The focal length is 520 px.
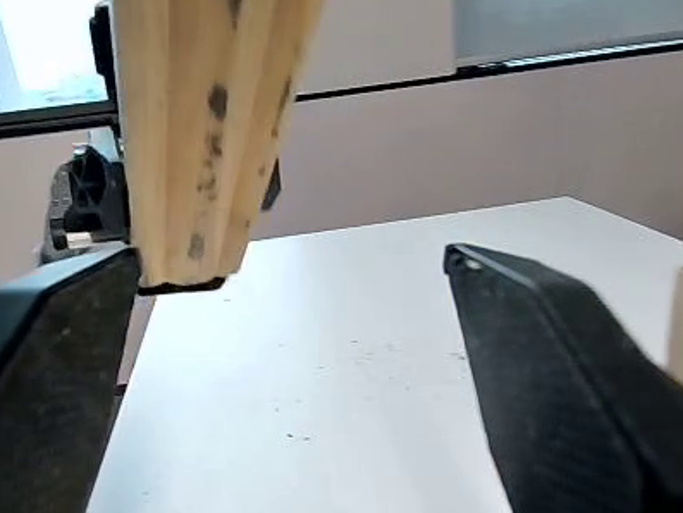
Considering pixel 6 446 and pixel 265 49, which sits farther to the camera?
pixel 265 49

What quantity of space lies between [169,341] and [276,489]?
284 millimetres

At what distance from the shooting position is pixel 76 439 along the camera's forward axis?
74 millimetres

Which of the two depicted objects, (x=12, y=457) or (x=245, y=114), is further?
(x=245, y=114)

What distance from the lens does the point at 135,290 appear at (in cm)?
9.7

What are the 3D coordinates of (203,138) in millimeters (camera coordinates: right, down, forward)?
(-31, -26, 114)

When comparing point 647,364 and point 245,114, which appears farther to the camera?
point 245,114

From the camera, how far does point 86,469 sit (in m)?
0.078

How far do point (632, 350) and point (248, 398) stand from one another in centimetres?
49.2

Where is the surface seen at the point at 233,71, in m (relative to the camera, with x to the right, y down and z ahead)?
(-0.022, -0.038, 0.105)

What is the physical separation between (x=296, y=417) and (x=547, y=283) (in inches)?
17.55

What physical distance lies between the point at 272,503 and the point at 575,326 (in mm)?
390

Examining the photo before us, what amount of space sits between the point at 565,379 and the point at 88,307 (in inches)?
2.61

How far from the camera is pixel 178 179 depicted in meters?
0.121

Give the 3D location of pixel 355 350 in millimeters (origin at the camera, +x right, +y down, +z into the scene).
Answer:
(14, 103, 581)

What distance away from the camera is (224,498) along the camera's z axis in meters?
0.412

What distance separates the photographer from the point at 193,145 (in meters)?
0.115

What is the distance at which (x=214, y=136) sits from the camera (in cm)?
11.5

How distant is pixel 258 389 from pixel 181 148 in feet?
1.473

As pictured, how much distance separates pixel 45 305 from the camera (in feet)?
0.220

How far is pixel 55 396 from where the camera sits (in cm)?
6.8
